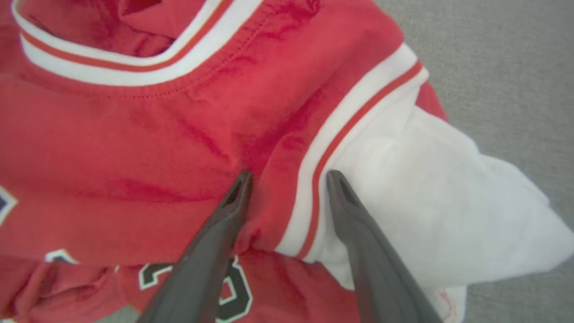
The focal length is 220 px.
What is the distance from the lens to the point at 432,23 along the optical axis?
0.474 feet

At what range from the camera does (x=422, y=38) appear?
5.51 inches

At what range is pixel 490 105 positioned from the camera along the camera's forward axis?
0.122m

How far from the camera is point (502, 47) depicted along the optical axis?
136 millimetres

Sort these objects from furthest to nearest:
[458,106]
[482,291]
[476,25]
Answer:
1. [476,25]
2. [458,106]
3. [482,291]

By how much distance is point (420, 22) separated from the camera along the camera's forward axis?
145mm

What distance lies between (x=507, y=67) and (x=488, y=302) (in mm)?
139

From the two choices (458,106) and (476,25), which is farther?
(476,25)

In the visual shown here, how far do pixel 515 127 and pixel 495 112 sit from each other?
0.013m

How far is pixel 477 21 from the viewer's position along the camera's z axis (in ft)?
0.474

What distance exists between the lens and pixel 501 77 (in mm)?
128

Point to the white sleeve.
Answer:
(425, 188)

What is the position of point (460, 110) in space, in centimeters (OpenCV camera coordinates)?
(9.9, -3.5, 12.2)

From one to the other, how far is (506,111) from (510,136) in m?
0.017

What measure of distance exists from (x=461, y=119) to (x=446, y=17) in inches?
3.32

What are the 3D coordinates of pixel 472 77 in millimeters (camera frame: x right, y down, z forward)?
(113, -58, 129)

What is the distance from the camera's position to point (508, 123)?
118 millimetres

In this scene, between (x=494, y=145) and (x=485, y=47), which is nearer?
(x=494, y=145)
